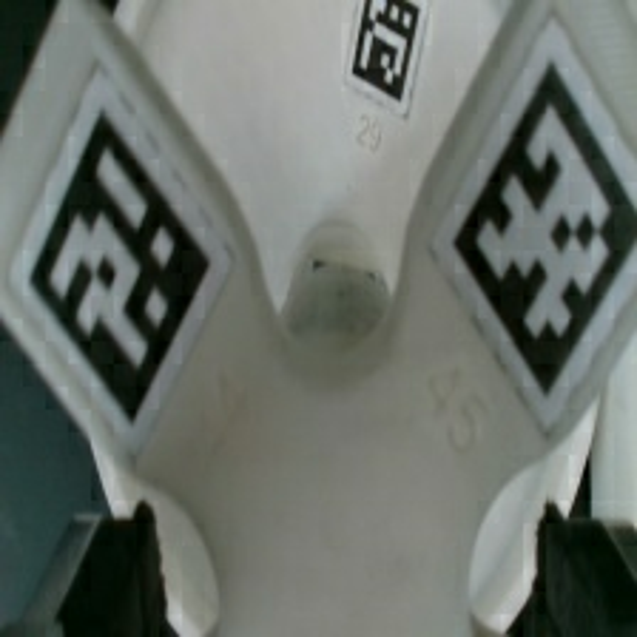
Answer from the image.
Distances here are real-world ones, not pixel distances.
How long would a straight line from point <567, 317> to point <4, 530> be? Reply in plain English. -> The direct distance between point <567, 317> and point <4, 530> works out to 9.2in.
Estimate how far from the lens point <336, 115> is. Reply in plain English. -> The photo places point <336, 115> at a depth of 6.9in.
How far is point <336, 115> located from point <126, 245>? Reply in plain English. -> Straight-line distance, point <336, 115> to point <126, 245>: 4.7in.
